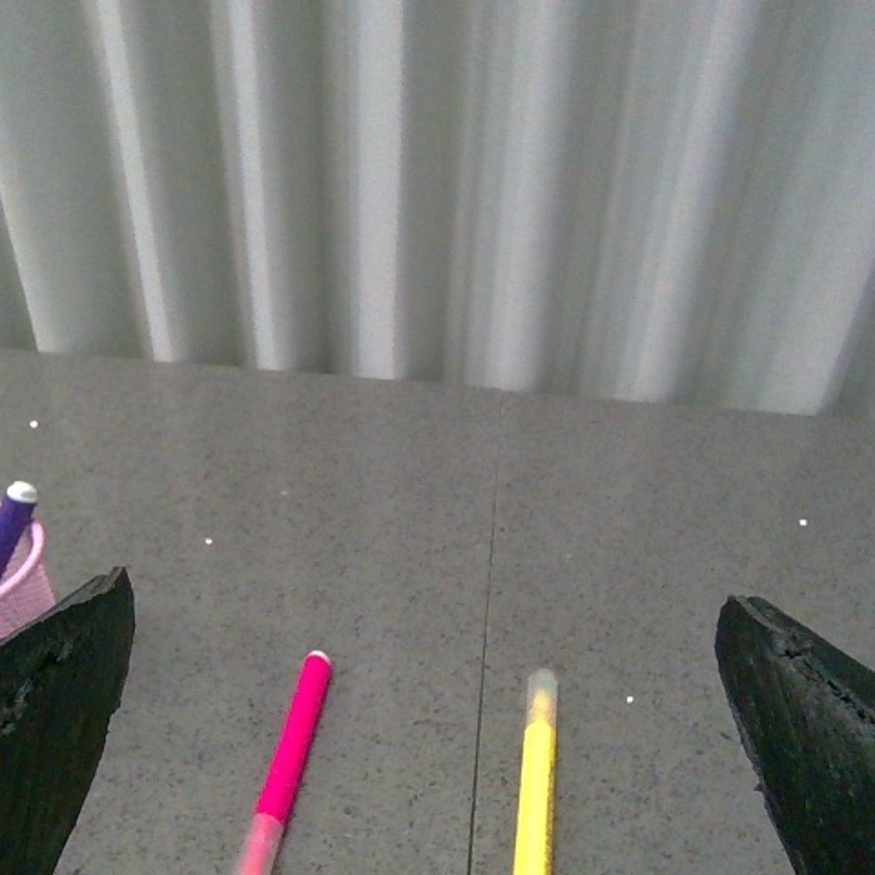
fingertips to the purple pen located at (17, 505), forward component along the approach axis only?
20.8 cm

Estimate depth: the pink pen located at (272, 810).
31.7 cm

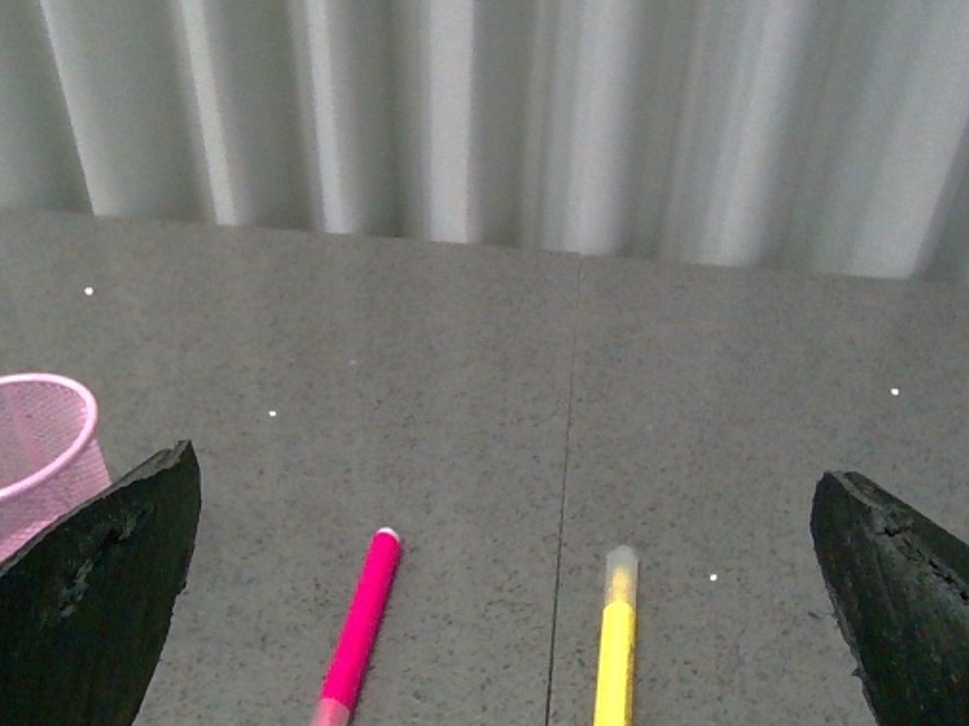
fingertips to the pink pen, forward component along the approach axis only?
13.2 cm

